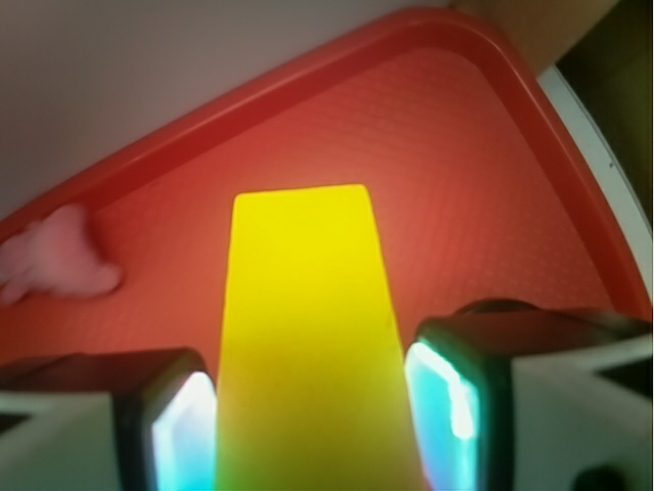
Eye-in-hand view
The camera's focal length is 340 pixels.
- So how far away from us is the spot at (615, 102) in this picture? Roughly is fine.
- 21 centimetres.
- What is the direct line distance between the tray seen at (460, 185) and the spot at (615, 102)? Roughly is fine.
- 13 centimetres.
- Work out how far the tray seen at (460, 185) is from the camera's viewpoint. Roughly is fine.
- 22 centimetres.
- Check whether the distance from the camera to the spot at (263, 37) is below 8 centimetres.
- Nope.
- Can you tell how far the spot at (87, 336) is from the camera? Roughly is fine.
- 22 centimetres.
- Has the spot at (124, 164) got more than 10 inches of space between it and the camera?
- Nope.
